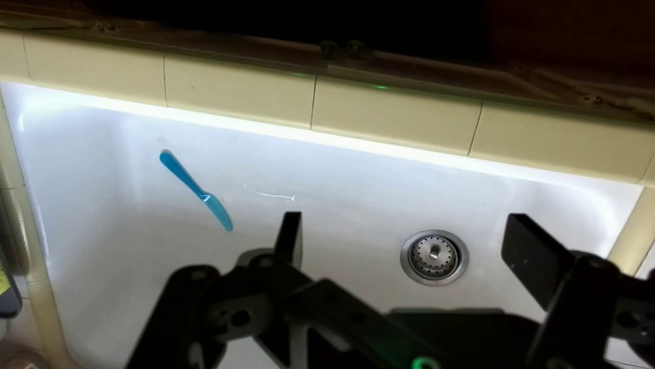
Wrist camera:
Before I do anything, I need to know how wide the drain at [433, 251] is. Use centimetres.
11.1 centimetres
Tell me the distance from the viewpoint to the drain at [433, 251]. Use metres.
0.629 metres
